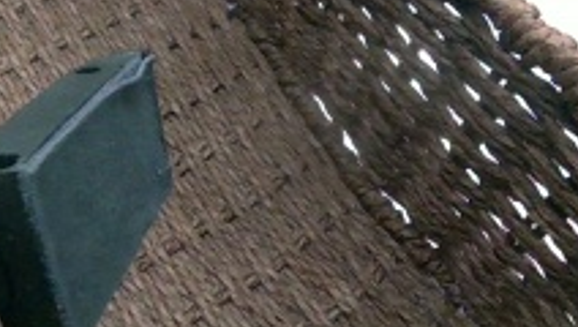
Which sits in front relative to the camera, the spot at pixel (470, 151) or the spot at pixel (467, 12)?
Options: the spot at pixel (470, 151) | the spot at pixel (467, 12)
the spot at pixel (467, 12)

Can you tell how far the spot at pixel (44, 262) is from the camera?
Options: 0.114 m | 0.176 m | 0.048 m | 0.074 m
0.074 m

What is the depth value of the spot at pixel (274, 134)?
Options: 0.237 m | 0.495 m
0.237 m

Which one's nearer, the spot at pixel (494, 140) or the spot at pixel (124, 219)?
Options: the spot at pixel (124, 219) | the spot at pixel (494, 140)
the spot at pixel (124, 219)

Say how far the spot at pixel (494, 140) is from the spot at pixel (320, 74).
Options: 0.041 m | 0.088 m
0.088 m

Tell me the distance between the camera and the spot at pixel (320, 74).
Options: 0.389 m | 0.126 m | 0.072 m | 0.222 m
0.222 m

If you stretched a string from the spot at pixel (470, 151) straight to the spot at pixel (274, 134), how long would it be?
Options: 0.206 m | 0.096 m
0.096 m

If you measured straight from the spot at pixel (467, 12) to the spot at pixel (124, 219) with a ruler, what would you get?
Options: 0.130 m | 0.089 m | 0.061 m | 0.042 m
0.089 m

